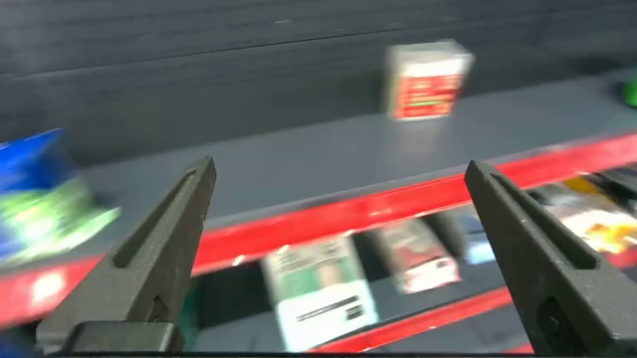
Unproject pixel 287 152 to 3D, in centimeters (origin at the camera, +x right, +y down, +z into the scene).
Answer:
(-4.0, -4.0, 41.5)

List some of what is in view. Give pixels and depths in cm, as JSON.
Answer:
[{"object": "shelf", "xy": [378, 209], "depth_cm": 36.2}]

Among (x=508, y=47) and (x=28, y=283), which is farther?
(x=508, y=47)

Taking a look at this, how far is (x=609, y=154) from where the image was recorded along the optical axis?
42.1 cm

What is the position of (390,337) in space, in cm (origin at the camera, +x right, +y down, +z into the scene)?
(14.9, 31.9, 68.0)

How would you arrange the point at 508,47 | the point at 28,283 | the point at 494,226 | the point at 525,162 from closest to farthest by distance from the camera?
the point at 494,226 → the point at 28,283 → the point at 525,162 → the point at 508,47

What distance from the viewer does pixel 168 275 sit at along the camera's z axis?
9.0 centimetres

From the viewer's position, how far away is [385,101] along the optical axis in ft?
1.621

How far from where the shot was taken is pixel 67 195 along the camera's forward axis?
0.295m

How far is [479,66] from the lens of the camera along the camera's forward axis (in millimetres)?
573

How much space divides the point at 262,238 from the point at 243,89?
300 mm

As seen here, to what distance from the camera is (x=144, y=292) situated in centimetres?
7.6

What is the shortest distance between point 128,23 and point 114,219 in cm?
29.0

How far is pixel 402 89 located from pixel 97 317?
1.330ft

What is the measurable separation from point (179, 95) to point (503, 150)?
0.481 meters

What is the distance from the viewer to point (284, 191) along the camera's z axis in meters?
0.364

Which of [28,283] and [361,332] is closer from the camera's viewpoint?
[28,283]

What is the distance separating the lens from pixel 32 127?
0.480m
